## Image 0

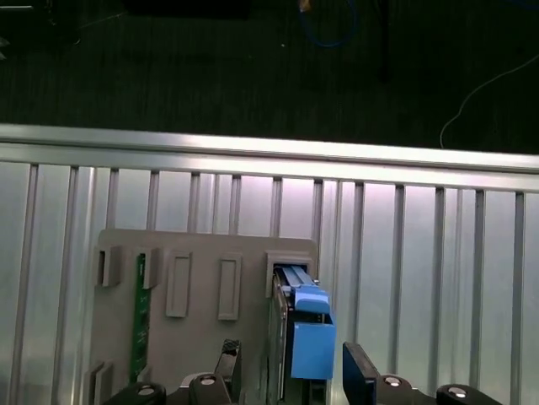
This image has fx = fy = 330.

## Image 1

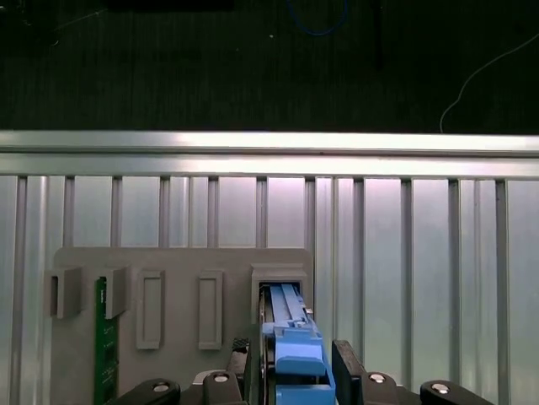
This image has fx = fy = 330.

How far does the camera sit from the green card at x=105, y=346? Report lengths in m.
0.243 m

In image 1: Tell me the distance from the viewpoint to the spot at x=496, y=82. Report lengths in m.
1.099 m

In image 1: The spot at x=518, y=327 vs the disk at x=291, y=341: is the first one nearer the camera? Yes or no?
No

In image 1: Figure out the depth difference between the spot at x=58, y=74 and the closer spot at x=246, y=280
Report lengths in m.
0.828 m

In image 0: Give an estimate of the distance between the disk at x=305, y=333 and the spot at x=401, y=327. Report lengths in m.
0.199 m

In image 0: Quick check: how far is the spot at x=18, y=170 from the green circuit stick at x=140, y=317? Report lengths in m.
0.187 m

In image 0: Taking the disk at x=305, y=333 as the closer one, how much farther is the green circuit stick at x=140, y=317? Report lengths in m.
0.130 m

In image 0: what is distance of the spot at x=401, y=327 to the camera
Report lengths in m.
0.318 m

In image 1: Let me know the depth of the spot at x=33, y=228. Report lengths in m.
0.269 m

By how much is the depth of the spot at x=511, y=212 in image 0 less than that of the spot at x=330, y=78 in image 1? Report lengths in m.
0.766 m

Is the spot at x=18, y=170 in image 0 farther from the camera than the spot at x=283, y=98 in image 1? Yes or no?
No

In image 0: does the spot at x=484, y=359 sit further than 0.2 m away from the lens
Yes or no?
Yes

